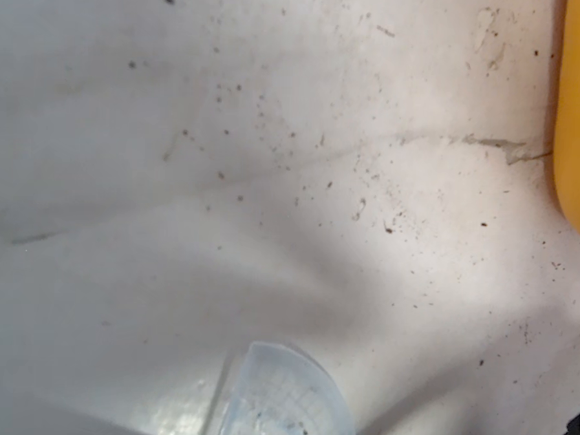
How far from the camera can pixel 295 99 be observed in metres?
0.093

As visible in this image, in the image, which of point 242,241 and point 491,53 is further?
point 491,53

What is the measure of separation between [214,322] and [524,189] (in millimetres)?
111

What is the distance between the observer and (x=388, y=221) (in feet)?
0.371

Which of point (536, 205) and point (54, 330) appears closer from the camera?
point (54, 330)

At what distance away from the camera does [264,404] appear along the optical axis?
0.342ft

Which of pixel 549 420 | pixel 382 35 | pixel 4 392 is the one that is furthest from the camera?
pixel 549 420

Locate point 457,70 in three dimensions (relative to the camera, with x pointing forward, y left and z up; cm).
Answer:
(11.6, -4.5, 3.7)

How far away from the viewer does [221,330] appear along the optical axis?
0.311ft

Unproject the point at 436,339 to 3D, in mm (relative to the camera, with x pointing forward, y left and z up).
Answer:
(133, -47, -37)

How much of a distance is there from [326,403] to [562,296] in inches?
4.75

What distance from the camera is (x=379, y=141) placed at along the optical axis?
106 millimetres

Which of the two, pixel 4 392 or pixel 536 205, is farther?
pixel 536 205

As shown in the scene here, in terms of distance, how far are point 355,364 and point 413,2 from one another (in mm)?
87

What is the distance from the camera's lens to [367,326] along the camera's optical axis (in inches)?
4.58

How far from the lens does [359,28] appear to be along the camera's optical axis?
98 mm

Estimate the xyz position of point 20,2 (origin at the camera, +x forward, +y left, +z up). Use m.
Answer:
(0.069, 0.038, 0.029)

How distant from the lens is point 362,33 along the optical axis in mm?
99

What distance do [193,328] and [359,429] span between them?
6.3cm

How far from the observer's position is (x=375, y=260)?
113 mm

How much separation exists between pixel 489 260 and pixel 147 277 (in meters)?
0.108

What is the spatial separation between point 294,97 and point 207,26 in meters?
0.021

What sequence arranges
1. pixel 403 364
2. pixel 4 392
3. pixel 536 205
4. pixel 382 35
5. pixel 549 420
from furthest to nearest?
pixel 549 420 > pixel 536 205 > pixel 403 364 > pixel 382 35 > pixel 4 392
